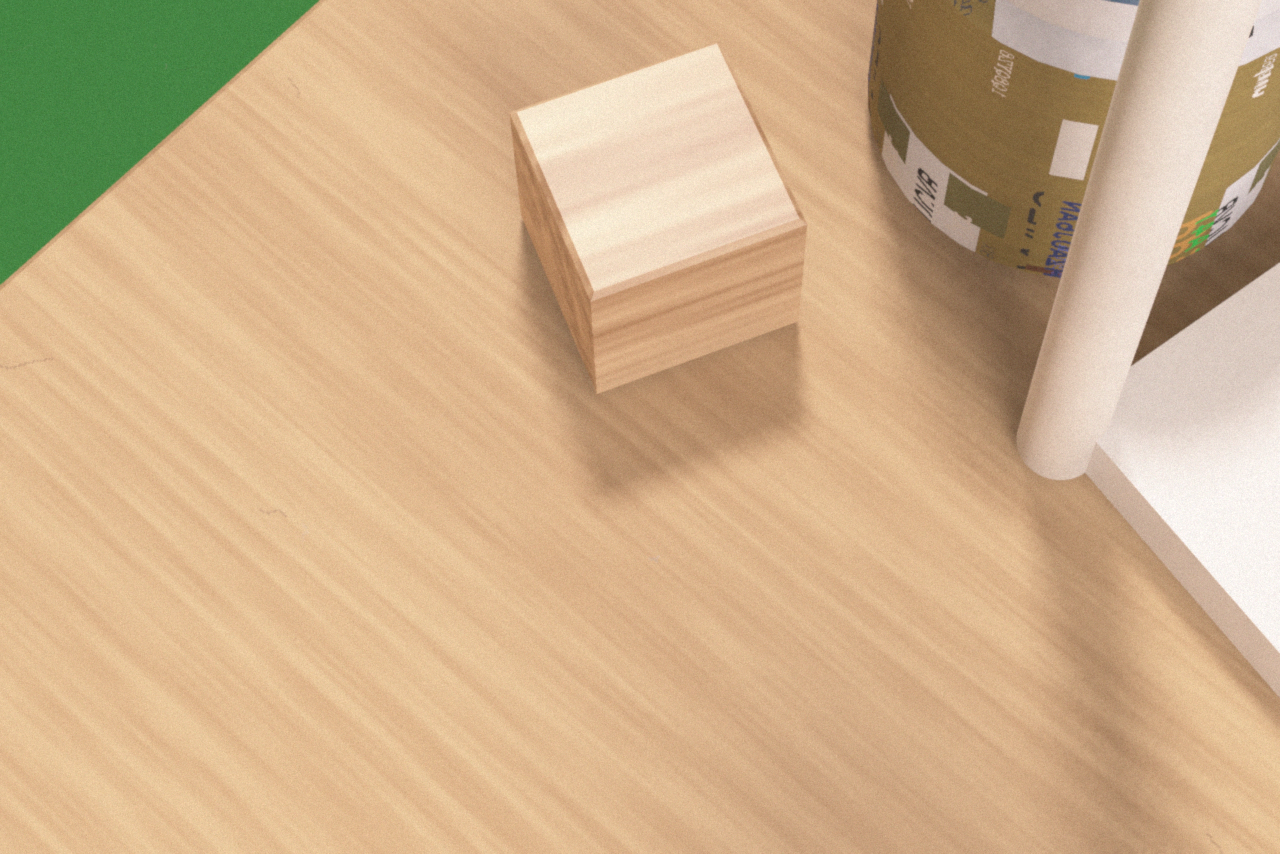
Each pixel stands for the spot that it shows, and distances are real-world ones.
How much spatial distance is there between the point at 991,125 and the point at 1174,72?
0.11 m

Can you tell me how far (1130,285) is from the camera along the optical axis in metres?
0.43

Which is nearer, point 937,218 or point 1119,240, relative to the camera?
point 1119,240

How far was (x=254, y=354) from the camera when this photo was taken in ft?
1.72

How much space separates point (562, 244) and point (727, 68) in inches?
1.80

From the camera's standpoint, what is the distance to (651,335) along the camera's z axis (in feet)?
1.65

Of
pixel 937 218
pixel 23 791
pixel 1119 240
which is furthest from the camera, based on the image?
pixel 937 218

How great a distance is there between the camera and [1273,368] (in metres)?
0.50

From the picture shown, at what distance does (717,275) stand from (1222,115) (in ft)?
0.31

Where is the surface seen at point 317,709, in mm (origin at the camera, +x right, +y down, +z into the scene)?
(-59, 52, 494)

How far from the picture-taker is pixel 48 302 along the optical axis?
0.53 metres

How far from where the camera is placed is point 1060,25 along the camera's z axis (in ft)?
1.47

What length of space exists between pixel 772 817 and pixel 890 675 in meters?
0.04

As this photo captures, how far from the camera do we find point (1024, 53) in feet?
1.50

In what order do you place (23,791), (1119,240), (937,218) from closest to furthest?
(1119,240)
(23,791)
(937,218)

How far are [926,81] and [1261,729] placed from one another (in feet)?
0.43

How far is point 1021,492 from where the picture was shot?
0.51m

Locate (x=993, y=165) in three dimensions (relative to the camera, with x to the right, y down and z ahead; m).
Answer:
(0.065, -0.048, 0.492)

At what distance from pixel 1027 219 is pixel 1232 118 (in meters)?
0.05

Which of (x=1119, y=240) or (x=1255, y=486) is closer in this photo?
(x=1119, y=240)

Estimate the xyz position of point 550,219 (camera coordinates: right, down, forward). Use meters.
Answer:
(-0.016, -0.038, 0.494)

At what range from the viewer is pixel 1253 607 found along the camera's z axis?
0.48 meters
